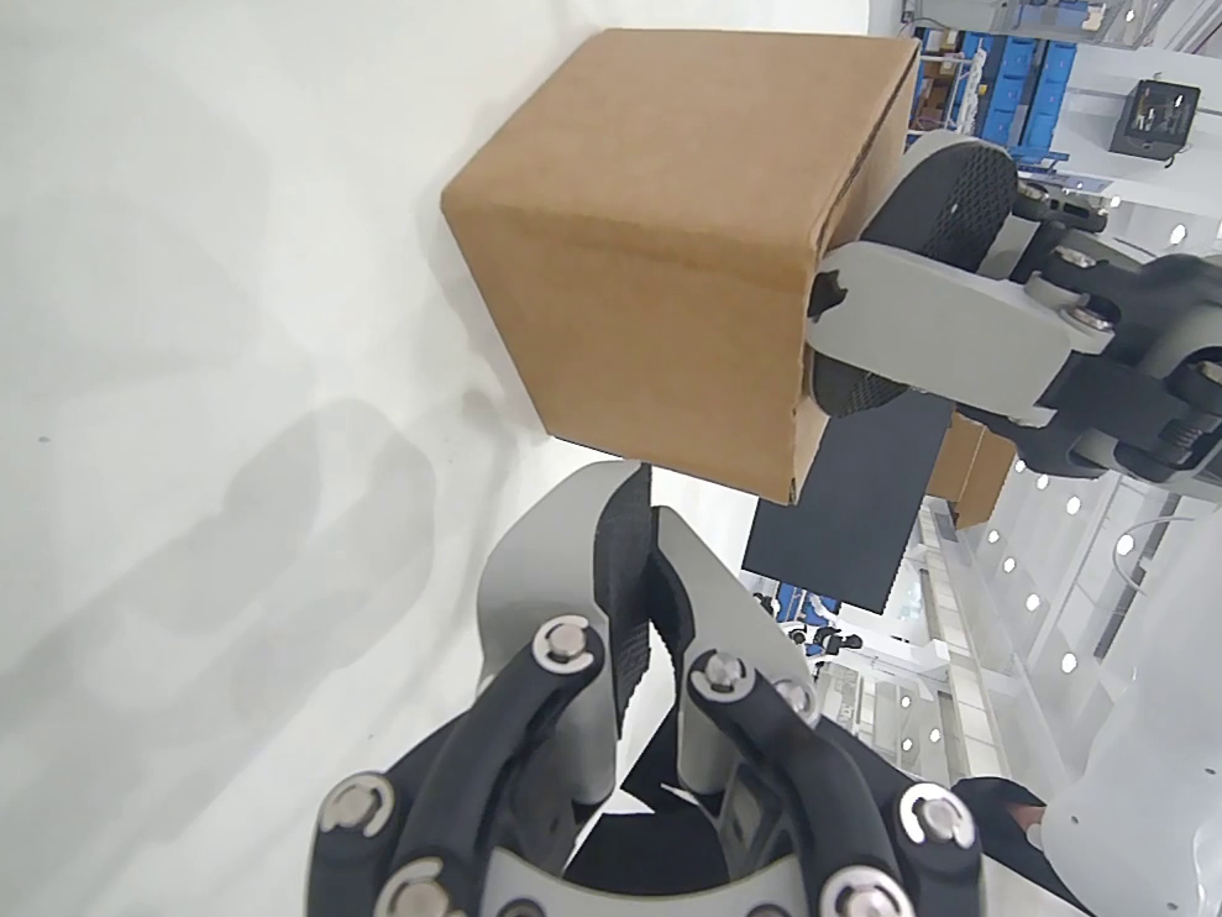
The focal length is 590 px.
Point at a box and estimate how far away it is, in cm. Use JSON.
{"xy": [643, 226], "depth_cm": 10.7}
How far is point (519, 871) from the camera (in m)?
0.062
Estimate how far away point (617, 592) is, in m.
0.096
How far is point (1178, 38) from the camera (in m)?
5.016
